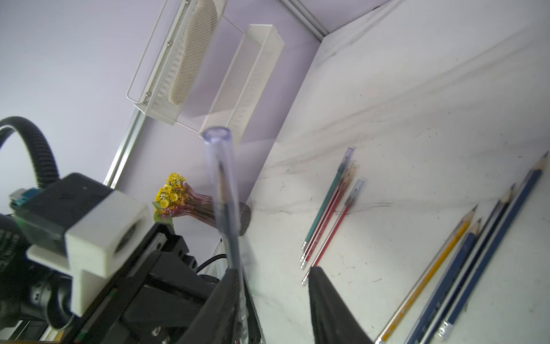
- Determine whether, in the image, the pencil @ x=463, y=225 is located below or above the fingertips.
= above
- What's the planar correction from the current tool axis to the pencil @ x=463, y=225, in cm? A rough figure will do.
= 20 to the right, 5 down
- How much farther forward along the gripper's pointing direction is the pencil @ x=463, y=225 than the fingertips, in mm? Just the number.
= 92
